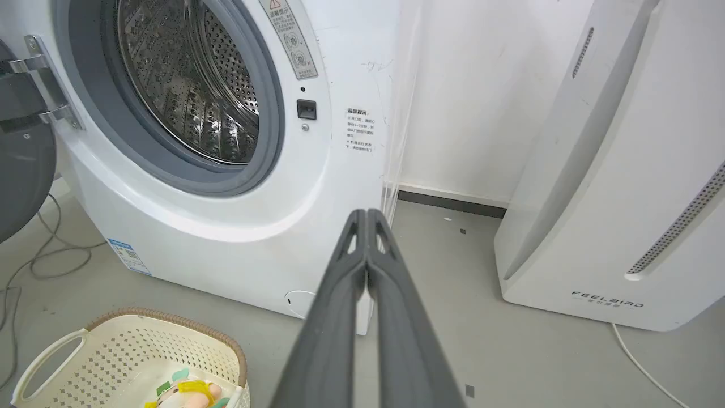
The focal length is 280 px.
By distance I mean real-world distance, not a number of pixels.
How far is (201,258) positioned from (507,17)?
0.82 meters

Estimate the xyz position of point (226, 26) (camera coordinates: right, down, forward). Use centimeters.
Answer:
(-13.9, -18.1, 28.2)

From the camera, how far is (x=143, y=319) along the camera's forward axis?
46.5cm

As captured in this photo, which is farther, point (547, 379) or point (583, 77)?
point (547, 379)

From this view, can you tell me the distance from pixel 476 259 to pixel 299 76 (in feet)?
2.24

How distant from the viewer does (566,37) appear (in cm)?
59.8

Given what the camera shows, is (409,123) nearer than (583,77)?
No

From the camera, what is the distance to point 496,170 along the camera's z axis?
81.5 cm

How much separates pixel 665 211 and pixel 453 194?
1.665 feet

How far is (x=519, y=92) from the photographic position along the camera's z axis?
0.68 m

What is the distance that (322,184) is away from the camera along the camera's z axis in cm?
35.9

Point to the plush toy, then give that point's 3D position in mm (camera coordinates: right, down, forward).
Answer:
(190,394), at (-270, 305, 425)

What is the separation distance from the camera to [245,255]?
1.622 ft

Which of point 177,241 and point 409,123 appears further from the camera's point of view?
point 409,123

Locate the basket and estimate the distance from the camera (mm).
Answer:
(142, 357), 510 mm

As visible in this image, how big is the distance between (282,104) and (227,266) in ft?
1.16

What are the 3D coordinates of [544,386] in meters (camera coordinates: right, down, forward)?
(0.365, 0.367, 0.536)

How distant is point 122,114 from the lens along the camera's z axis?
44.3 cm

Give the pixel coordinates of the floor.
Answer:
(510,352)

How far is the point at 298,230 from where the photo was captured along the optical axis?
419mm
